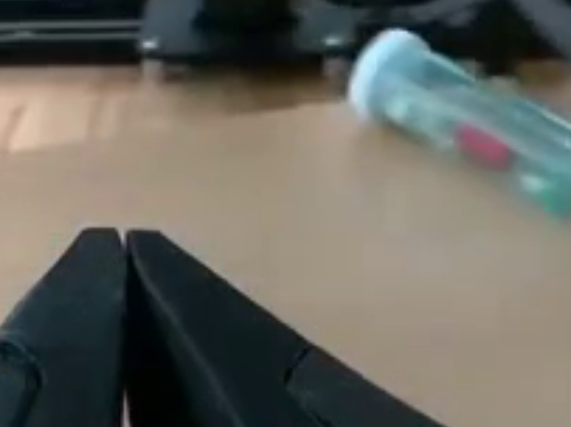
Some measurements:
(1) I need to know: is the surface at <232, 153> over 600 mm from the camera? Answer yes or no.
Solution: no
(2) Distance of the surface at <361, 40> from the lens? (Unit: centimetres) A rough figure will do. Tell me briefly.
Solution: The surface at <361, 40> appears at a camera distance of 54 cm.
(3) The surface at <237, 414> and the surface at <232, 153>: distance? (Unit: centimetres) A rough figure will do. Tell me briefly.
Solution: Measured point to point, the surface at <237, 414> and the surface at <232, 153> are 21 cm apart.
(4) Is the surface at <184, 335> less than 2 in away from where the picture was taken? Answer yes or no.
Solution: no
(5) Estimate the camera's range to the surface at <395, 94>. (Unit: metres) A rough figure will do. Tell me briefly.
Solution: Measured from the camera, the surface at <395, 94> is 0.28 m away.
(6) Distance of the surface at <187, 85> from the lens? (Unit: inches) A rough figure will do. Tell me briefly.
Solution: The depth of the surface at <187, 85> is 21 in.
